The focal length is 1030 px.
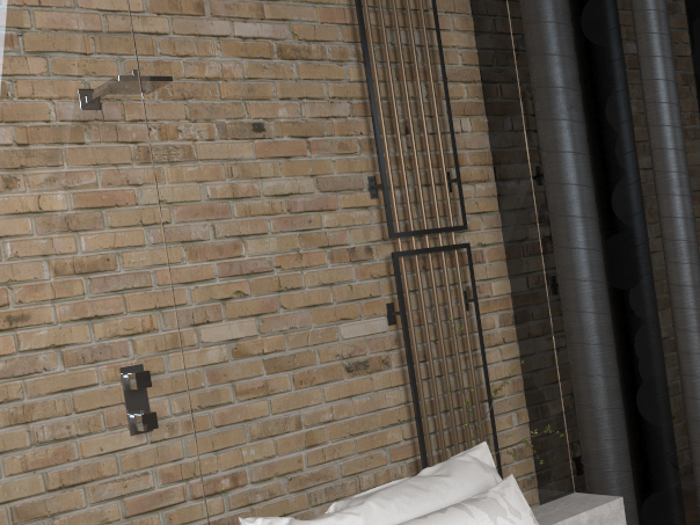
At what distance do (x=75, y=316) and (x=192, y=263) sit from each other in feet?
1.15

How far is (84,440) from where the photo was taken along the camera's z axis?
2498 millimetres

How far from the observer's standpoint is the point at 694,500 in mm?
4173

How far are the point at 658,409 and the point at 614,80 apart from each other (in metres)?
1.40

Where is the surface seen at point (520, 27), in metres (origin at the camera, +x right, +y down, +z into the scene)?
(0.78, -1.06, 4.69)

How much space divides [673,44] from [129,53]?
2326mm

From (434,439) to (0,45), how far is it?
1.65m

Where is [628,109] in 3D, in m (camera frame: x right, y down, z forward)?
(1.16, -0.63, 4.27)

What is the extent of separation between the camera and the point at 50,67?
2.55m

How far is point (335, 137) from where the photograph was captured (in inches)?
120

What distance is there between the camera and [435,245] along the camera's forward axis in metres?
3.24

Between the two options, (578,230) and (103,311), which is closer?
(103,311)

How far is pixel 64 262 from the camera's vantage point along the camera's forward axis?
2521mm

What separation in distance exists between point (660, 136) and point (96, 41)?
2182mm

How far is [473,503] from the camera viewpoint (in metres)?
2.60

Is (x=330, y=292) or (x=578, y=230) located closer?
(x=330, y=292)

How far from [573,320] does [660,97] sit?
0.98 meters

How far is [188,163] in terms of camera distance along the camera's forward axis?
2751mm

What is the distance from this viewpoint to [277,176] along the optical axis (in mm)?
2913

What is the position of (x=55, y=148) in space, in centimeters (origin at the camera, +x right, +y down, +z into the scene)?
(-71, -27, 254)

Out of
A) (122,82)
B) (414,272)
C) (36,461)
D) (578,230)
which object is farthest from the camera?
(578,230)

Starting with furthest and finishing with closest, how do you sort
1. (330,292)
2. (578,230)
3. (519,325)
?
(578,230), (519,325), (330,292)

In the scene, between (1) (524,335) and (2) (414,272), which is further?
(1) (524,335)
